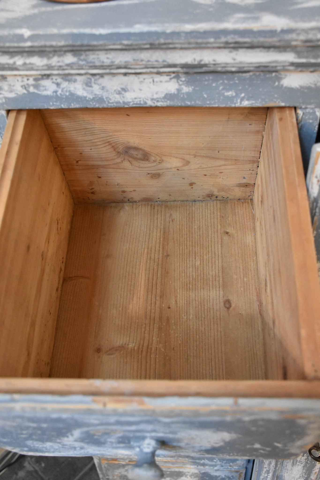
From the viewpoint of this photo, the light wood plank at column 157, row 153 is 867 millimeters away.
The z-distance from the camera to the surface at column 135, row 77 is 728 millimeters.
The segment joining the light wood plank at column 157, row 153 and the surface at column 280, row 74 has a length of 221 millimeters.
